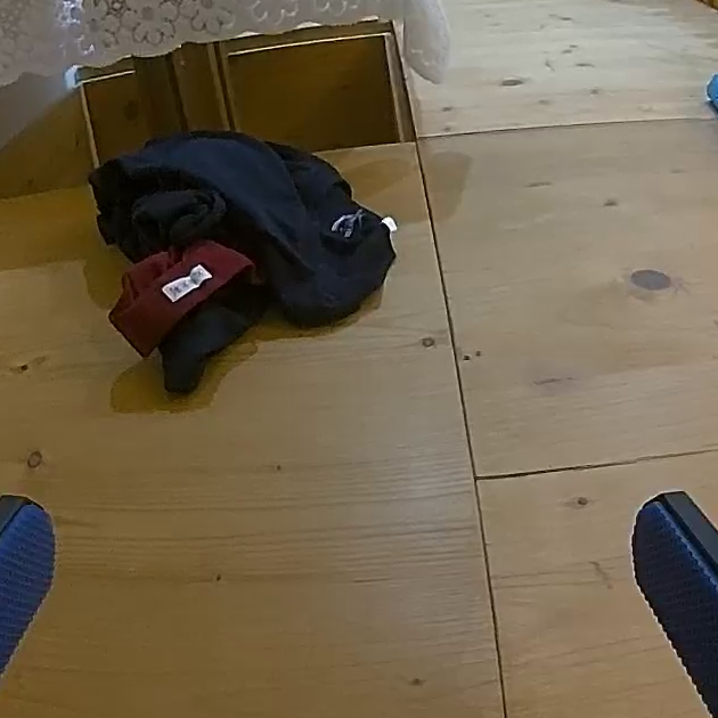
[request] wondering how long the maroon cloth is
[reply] Approximately 9.5cm.
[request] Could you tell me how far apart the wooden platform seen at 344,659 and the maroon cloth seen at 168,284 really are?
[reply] Approximately 27.0cm.
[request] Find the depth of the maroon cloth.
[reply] Approximately 45.8cm.
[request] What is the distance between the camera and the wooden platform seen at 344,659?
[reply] Approximately 28.2cm.
